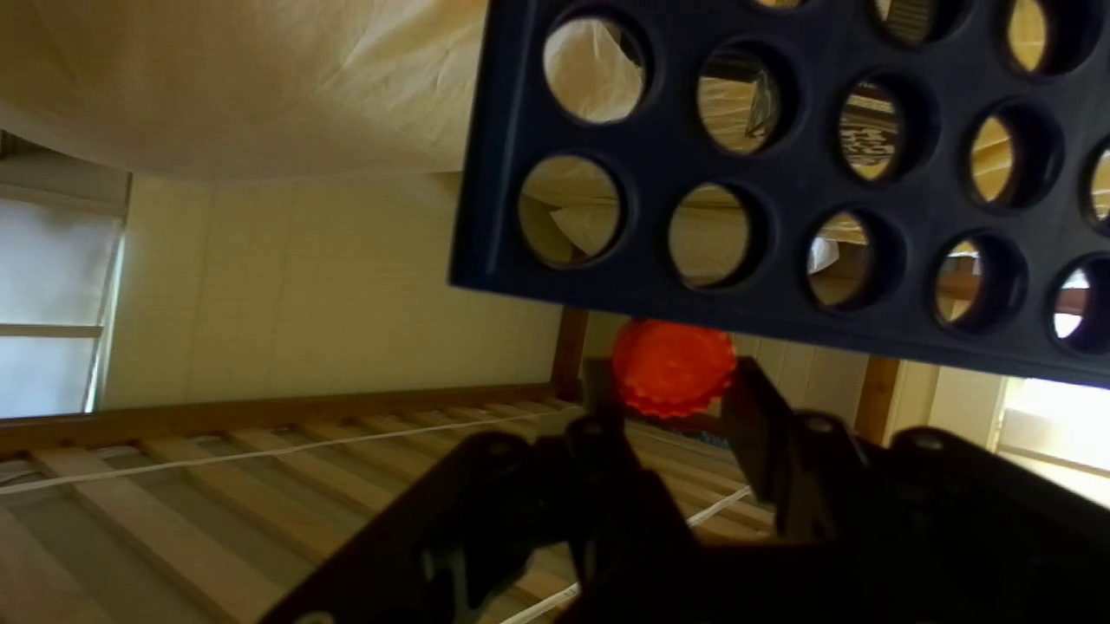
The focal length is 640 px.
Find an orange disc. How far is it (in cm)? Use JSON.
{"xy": [672, 358], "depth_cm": 15.6}
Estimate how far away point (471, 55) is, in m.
0.449
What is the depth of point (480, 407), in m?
1.766
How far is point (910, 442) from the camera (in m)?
0.118
